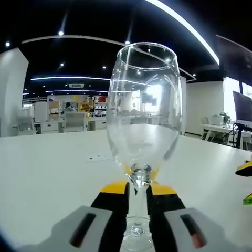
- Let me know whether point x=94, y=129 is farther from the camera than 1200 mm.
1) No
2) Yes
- 2
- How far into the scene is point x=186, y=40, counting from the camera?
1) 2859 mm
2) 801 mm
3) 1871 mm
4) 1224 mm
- 3
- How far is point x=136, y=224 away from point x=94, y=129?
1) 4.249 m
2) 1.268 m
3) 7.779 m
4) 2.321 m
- 4
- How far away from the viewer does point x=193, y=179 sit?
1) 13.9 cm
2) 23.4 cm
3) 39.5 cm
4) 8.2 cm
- 2
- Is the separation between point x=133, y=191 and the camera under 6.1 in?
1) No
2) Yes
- 1
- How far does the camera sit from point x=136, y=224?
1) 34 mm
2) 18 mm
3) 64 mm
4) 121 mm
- 4
